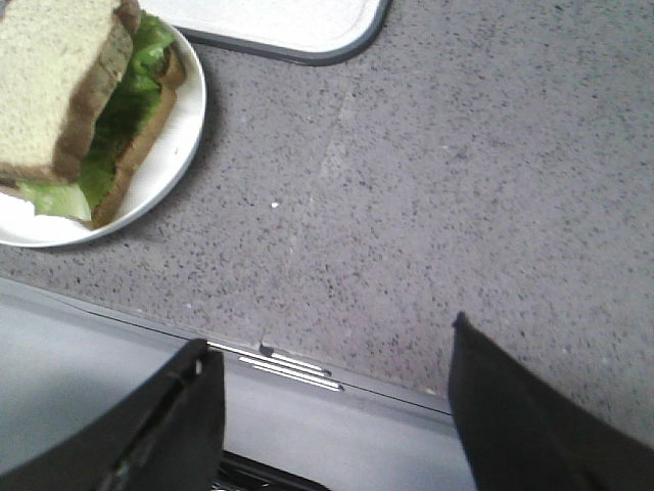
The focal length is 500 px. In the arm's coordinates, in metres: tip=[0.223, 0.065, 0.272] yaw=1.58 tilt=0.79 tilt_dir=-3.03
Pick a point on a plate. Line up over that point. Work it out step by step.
Plate: at (24, 229)
Spot straight below the gripper: (369, 422)
Gap right in the image ~ -0.208 m
Gap up in the image ~ 0.116 m
Image right, in the arm's axes = (cos(yaw), sin(yaw)) = (cos(1.58), sin(1.58)) = (-0.009, 1.000)
Image up, in the arm's axes = (-sin(yaw), cos(yaw)) = (-1.000, -0.009)
Move = gap right * image right + gap up * image up = -0.208 * (-0.009, 1.000) + 0.116 * (-1.000, -0.009) = (-0.114, -0.209) m
Target = tip + move = (0.223, 0.065) + (-0.114, -0.209) = (0.109, -0.144) m
Length of the move = sqrt((-0.114)**2 + (-0.209)**2) = 0.238 m
Lined up already (within 0.02 m)? 0.238 >= 0.02, so no
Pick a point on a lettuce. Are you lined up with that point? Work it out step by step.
Lettuce: at (133, 104)
Spot straight below the gripper: (369, 422)
Gap right in the image ~ -0.136 m
Gap up in the image ~ 0.186 m
Image right, in the arm's axes = (cos(yaw), sin(yaw)) = (cos(1.58), sin(1.58)) = (-0.009, 1.000)
Image up, in the arm's axes = (-sin(yaw), cos(yaw)) = (-1.000, -0.009)
Move = gap right * image right + gap up * image up = -0.136 * (-0.009, 1.000) + 0.186 * (-1.000, -0.009) = (-0.185, -0.138) m
Target = tip + move = (0.223, 0.065) + (-0.185, -0.138) = (0.038, -0.073) m
Length of the move = sqrt((-0.185)**2 + (-0.138)**2) = 0.231 m
Lined up (within 0.02 m)? 0.231 >= 0.02, so no
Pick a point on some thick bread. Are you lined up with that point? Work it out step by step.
Thick bread: at (135, 153)
Spot straight below the gripper: (369, 422)
Gap right in the image ~ -0.139 m
Gap up in the image ~ 0.160 m
Image right, in the arm's axes = (cos(yaw), sin(yaw)) = (cos(1.58), sin(1.58)) = (-0.009, 1.000)
Image up, in the arm's axes = (-sin(yaw), cos(yaw)) = (-1.000, -0.009)
Move = gap right * image right + gap up * image up = -0.139 * (-0.009, 1.000) + 0.160 * (-1.000, -0.009) = (-0.159, -0.140) m
Target = tip + move = (0.223, 0.065) + (-0.159, -0.140) = (0.064, -0.075) m
Length of the move = sqrt((-0.159)**2 + (-0.140)**2) = 0.212 m
Lined up (within 0.02 m)? 0.212 >= 0.02, so no
